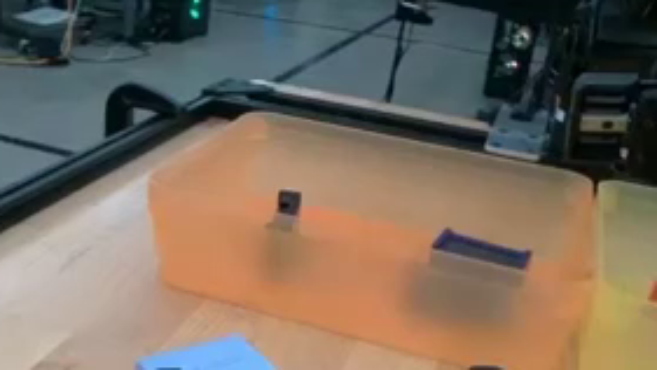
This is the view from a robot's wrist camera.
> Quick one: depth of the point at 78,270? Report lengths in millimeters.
462
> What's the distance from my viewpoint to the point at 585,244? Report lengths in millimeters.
474
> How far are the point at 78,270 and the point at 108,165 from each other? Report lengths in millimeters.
176
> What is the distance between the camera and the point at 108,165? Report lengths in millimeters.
621
